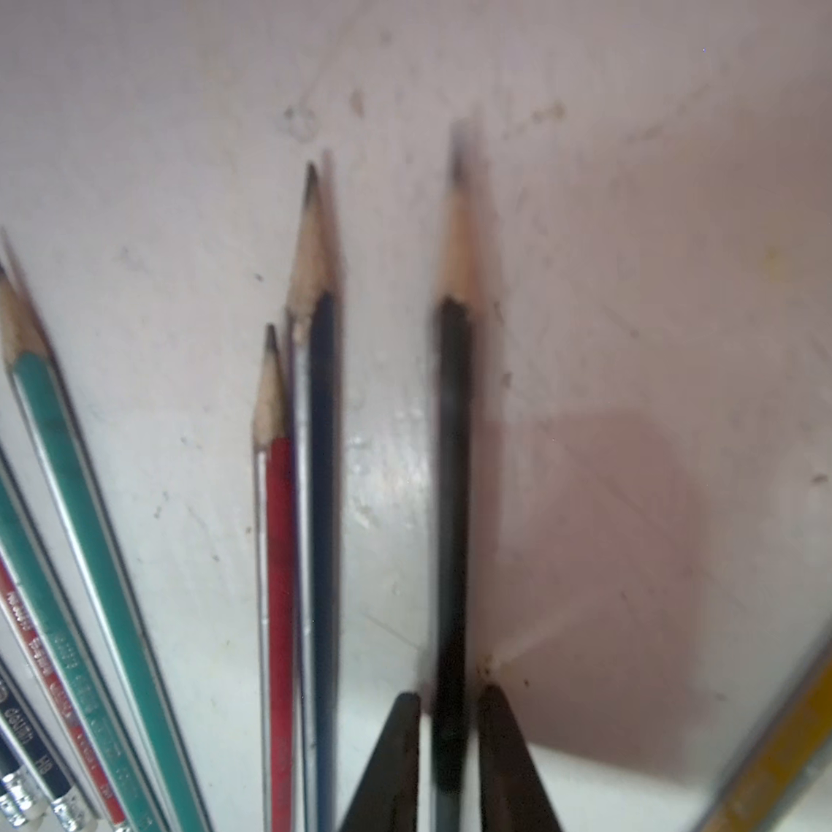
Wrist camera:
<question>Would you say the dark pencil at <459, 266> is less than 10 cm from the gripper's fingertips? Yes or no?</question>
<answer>Yes</answer>
